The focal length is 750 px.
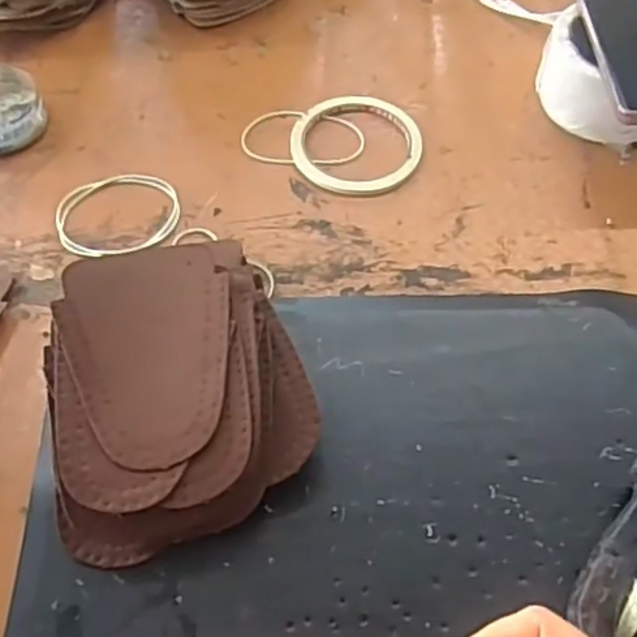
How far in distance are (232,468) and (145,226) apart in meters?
0.214

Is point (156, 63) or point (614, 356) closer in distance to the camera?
point (614, 356)

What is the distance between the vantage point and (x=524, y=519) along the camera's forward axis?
381 millimetres

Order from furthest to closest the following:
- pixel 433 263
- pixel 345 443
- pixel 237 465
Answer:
pixel 433 263, pixel 345 443, pixel 237 465

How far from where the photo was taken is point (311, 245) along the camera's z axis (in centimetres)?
50.0

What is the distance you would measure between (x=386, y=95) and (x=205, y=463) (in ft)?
1.117

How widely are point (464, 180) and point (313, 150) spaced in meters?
0.112

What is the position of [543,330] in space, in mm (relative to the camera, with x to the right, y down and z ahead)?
(131, 7, 433)

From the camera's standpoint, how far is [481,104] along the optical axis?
567 mm

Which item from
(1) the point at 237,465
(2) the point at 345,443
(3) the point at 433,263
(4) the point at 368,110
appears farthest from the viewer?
(4) the point at 368,110

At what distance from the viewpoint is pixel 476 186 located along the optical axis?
0.525m

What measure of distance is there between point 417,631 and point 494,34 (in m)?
0.464

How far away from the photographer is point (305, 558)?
14.77 inches

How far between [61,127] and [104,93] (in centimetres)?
4.7

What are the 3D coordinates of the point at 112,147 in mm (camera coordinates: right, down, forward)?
(-151, -126, 553)

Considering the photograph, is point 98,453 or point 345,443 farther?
point 345,443

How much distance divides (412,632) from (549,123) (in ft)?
1.231

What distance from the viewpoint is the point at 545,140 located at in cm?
54.5

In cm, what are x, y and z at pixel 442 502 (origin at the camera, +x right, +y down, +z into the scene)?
(6.4, 9.4, 38.8)

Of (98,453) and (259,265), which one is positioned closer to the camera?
(98,453)

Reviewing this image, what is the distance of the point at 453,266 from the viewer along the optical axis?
488mm

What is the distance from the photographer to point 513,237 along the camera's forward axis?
500mm

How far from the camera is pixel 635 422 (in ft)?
1.332
